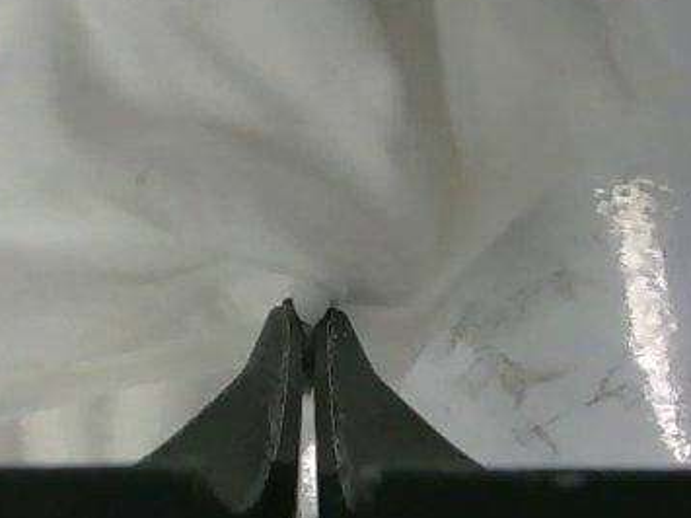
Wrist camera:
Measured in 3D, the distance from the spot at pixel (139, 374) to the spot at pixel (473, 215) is 8.5 cm.
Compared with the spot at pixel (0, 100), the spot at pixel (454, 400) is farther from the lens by 4.9 cm.
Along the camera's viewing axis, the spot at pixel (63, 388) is 17.7 cm out.
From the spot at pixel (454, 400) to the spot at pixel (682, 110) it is 9.1 cm.
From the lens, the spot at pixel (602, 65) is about 16.8 cm away.
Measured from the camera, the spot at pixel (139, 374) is 17.5 cm away.
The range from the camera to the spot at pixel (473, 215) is 17.2 cm.
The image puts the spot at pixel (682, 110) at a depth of 17.7 cm.
